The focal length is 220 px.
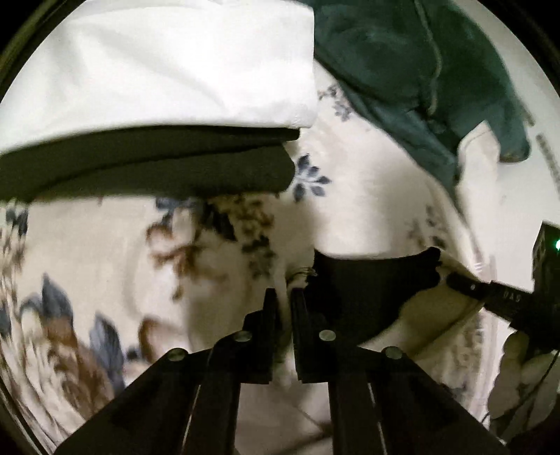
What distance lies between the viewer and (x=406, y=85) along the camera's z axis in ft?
0.865

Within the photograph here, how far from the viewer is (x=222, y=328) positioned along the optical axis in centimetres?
15.6

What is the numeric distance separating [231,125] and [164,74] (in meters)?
0.064

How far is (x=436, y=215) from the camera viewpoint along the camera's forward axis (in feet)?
0.954

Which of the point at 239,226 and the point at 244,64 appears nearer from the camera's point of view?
the point at 244,64

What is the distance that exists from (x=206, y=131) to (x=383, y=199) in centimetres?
22.8

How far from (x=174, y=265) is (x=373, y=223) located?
0.217 m

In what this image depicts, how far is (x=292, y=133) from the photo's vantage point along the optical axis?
15.3cm

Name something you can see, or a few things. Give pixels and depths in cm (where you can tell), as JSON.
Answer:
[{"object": "crumpled teal garment", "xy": [419, 76]}, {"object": "floral blanket", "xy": [105, 263], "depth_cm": 13.8}]

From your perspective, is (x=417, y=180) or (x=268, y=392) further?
(x=417, y=180)

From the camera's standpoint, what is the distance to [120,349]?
0.411ft

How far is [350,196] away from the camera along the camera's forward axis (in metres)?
0.237

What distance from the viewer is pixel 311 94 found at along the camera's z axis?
0.424 ft

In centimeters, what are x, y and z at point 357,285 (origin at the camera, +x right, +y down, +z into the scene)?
(7.3, 4.6, 19.2)

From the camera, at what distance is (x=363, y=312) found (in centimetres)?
18.0

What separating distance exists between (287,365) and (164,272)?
0.127 meters

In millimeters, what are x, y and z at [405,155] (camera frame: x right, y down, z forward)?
(215, -141, 307)

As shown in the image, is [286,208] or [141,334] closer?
[141,334]
